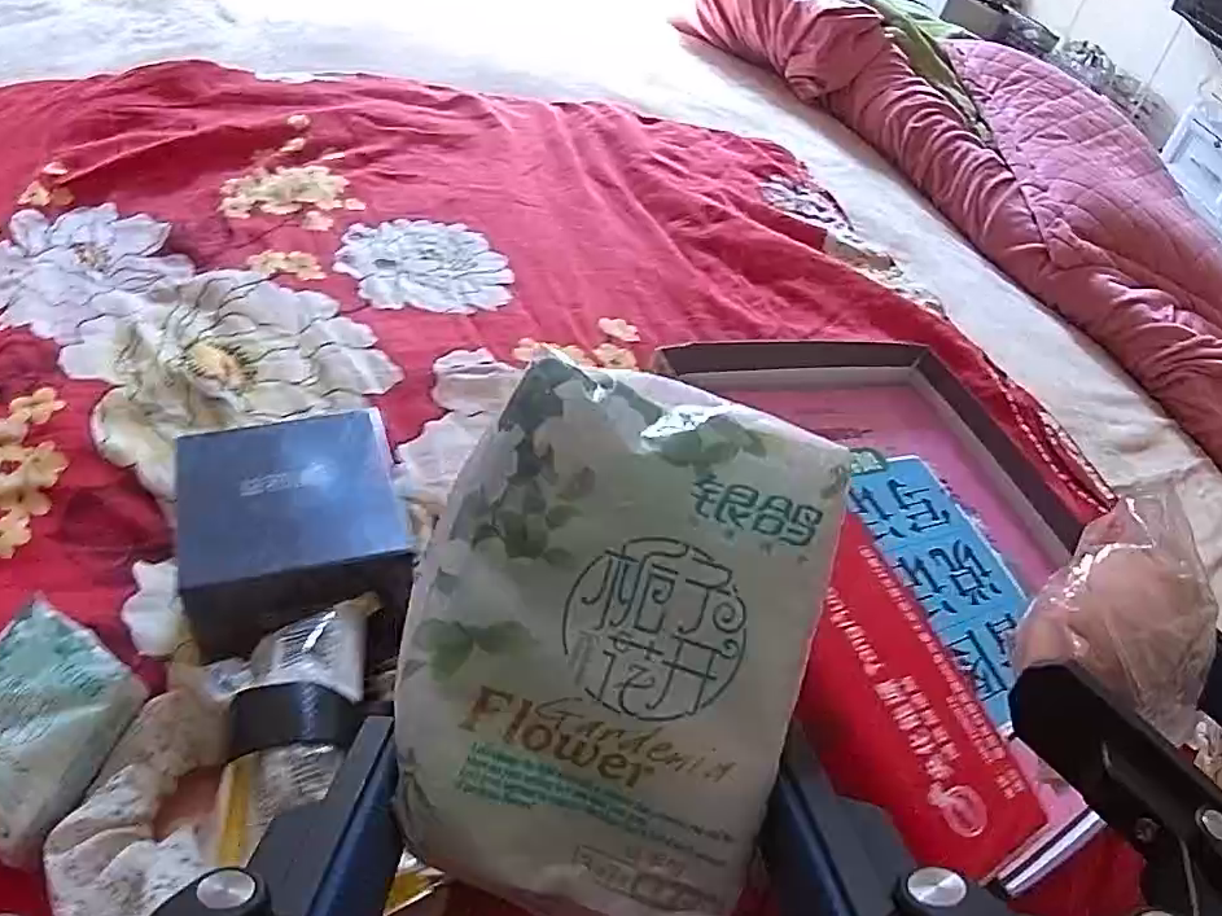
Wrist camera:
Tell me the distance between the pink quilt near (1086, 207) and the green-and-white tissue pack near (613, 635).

~37.0 inches

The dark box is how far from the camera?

Depth: 9.2 inches.

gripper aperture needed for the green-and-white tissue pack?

2.2 inches

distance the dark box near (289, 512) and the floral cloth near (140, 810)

It's about 4.0 inches.

